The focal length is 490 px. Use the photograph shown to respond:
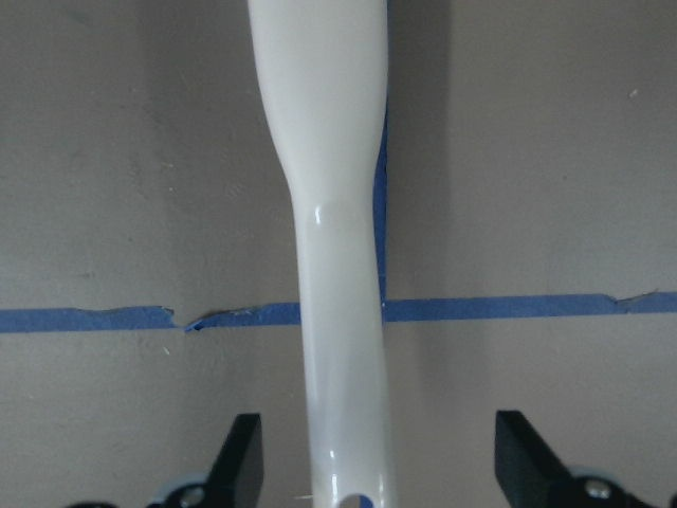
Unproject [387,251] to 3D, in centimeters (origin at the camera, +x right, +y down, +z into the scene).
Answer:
(1.8, 0.0, 20.3)

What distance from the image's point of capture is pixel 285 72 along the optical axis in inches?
5.32

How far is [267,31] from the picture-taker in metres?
0.133

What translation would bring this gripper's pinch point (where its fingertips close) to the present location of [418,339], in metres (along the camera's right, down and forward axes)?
(0.021, -0.021, 0.054)

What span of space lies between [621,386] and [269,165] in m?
0.190

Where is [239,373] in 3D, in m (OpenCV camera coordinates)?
(-0.045, 0.053, 0.210)

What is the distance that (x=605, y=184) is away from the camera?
204 millimetres

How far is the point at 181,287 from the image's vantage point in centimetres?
20.0

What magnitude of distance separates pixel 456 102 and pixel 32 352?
20.0 cm

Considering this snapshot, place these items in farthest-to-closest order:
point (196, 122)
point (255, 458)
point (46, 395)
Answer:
point (46, 395) > point (196, 122) > point (255, 458)

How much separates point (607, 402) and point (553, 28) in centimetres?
16.8

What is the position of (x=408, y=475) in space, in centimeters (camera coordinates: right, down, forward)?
(3.0, 10.5, 22.9)

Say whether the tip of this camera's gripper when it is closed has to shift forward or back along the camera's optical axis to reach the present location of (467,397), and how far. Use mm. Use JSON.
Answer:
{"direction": "forward", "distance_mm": 62}

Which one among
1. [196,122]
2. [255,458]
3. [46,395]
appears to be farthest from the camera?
[46,395]

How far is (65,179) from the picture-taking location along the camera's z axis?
18.6cm

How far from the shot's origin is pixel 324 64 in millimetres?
133

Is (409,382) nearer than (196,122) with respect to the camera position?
No

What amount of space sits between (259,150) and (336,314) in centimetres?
8.3

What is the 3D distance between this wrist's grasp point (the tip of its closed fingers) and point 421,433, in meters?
0.073

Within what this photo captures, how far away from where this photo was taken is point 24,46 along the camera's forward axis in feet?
0.572

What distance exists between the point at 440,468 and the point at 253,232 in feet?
0.461

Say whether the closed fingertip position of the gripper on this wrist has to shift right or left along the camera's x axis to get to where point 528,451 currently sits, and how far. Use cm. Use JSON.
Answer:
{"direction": "right", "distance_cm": 3.3}

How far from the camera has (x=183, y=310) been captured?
20.2cm

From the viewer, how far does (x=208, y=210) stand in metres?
0.193

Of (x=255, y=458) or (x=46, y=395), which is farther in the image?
(x=46, y=395)

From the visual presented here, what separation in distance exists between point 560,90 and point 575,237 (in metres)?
0.061
